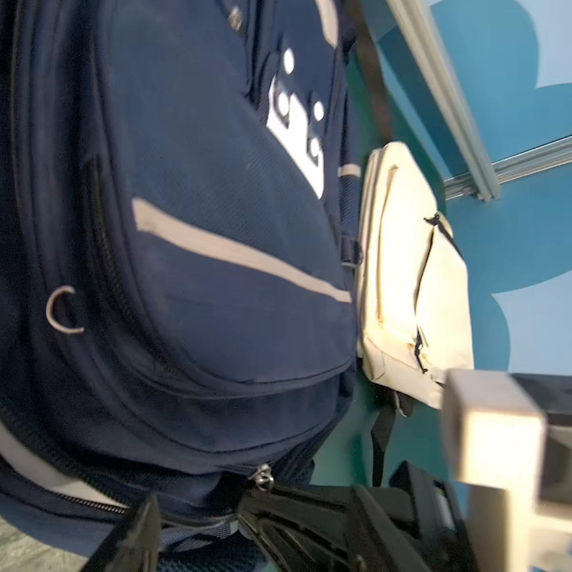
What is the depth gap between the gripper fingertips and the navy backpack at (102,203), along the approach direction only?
Roughly 41 millimeters.

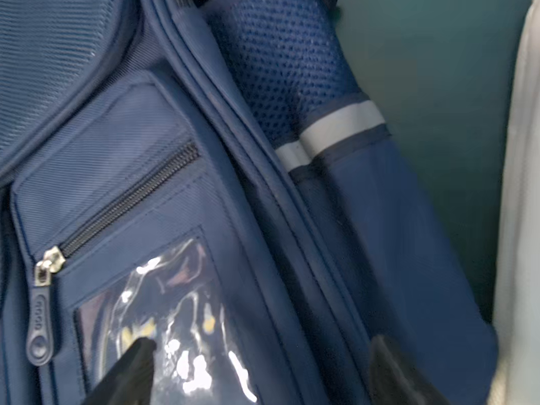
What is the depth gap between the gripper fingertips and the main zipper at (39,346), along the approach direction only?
Roughly 35 millimeters.

